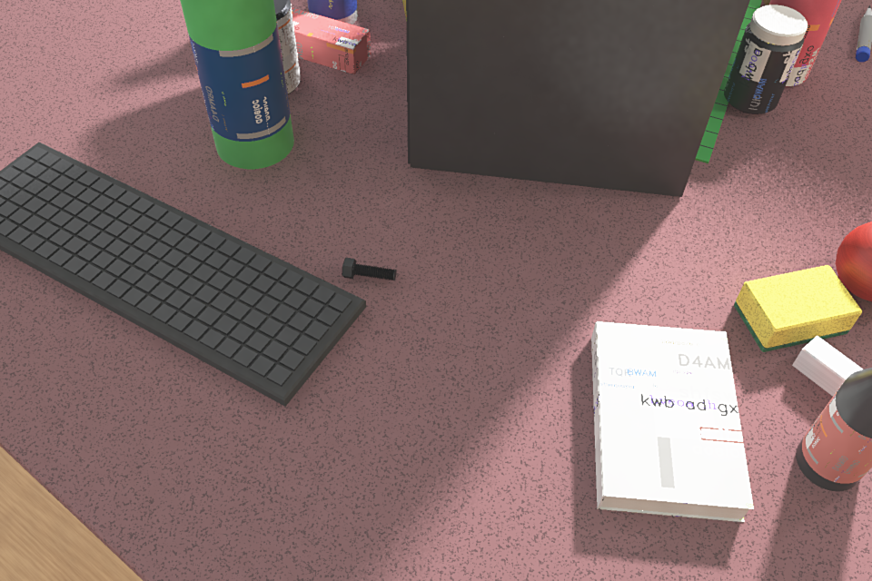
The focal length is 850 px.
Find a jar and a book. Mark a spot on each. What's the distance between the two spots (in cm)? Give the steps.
Jar: pixel (765, 59), depth ≈ 94.4 cm
Book: pixel (667, 423), depth ≈ 71.6 cm
Gap across the image ≈ 40.9 cm
Depth gap = 94.4 − 71.6 = 22.8 cm
Straight-line distance = √(gap across the image² + depth gap²) = √(40.9² + 22.8²) = 46.8 cm
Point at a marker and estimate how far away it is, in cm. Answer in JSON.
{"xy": [865, 37], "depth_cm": 108.8}
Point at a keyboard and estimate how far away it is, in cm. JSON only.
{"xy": [172, 272], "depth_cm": 82.0}
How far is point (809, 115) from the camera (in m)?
1.013
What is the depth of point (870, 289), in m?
0.798
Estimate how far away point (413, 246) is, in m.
0.870
